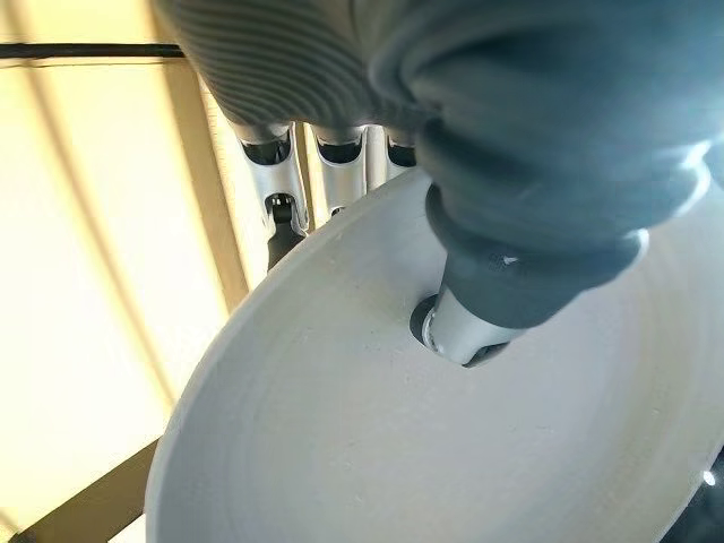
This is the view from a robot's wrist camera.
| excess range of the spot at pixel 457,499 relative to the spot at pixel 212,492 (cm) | 5 |
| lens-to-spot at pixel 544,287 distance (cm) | 7 |
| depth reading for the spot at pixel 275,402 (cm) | 11 |
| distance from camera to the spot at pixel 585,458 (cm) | 17 |
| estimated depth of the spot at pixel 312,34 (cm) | 6 |
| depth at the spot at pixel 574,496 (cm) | 17 |
